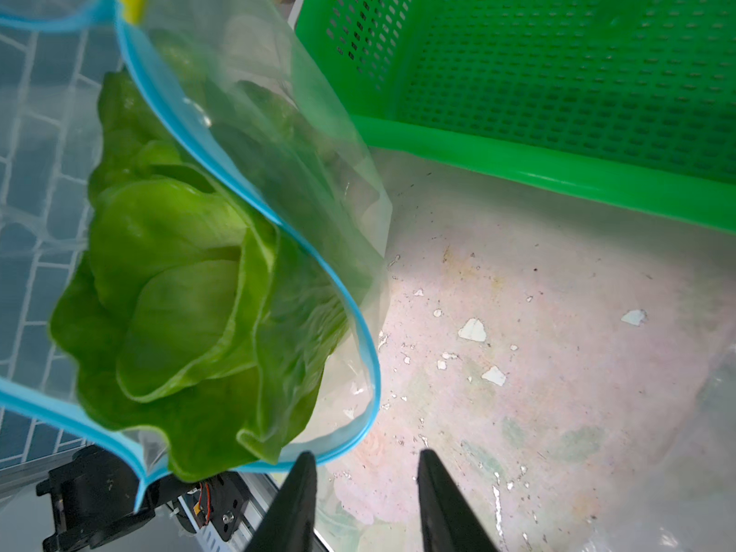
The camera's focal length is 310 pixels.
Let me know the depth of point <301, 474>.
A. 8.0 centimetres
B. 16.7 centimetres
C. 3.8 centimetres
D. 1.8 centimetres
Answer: A
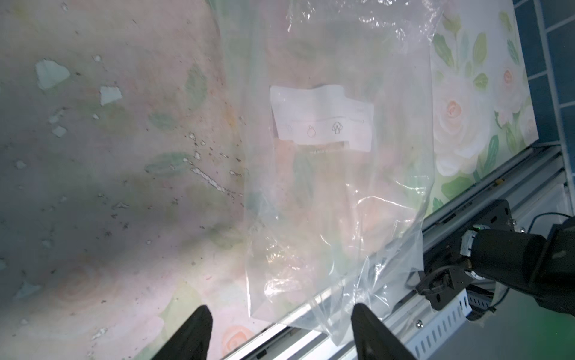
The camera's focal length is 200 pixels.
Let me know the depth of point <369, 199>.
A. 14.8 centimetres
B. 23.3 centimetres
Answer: B
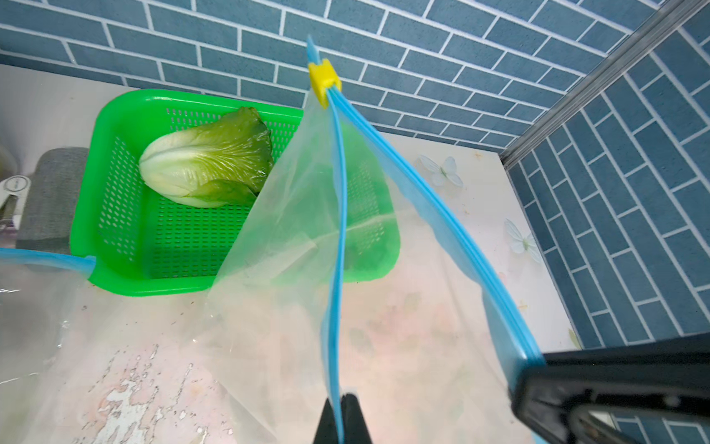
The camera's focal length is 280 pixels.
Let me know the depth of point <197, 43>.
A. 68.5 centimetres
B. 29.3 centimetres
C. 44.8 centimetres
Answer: C
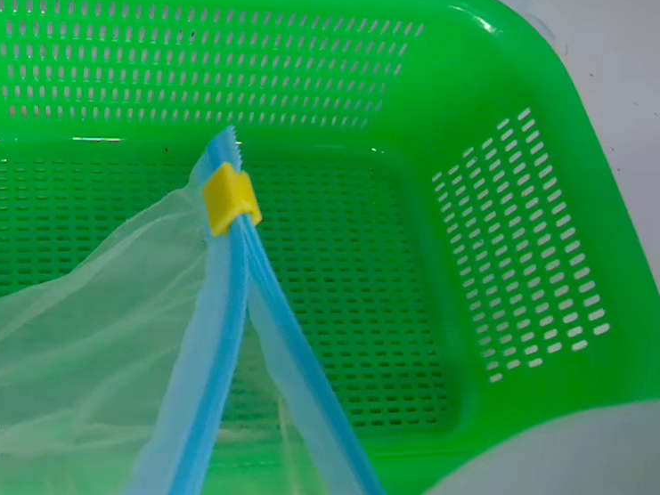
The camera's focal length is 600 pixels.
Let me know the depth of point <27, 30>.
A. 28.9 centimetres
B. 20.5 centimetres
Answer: A
